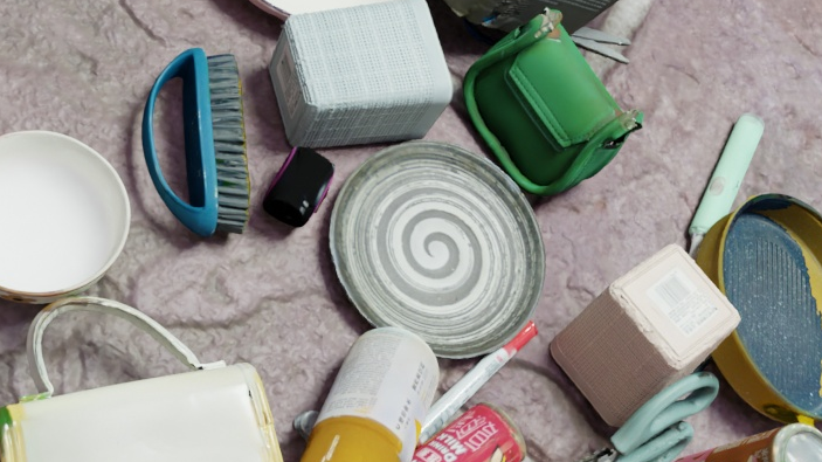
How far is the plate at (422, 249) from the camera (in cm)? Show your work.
Opposite edges: (438, 141), (438, 357)
Actual size ≈ 16.7 cm
Apparent size = 357 - 141 = 216 px
Focal length ≈ 1070 px
Distance from the camera = focal length * actual size / apparent size = 1070 * 16.7 / 216 = 82.7 cm
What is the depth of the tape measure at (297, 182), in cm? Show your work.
Opposite edges: (321, 154), (278, 221)
Actual size ≈ 5.8 cm
Apparent size = sqrt((321 - 278)^2 + (221 - 154)^2) = 80 px
Distance from the camera = focal length * actual size / apparent size = 1070 * 5.8 / 80 = 77.6 cm
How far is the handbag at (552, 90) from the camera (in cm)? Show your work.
Opposite edges: (495, 43), (597, 173)
Actual size ≈ 13.2 cm
Apparent size = sqrt((597 - 495)^2 + (173 - 43)^2) = 165 px
Distance from the camera = focal length * actual size / apparent size = 1070 * 13.2 / 165 = 85.6 cm
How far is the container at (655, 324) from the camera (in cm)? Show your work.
Opposite edges: (576, 388), (711, 280)
Actual size ≈ 13.1 cm
Apparent size = sqrt((711 - 576)^2 + (388 - 280)^2) = 173 px
Distance from the camera = focal length * actual size / apparent size = 1070 * 13.1 / 173 = 81.0 cm
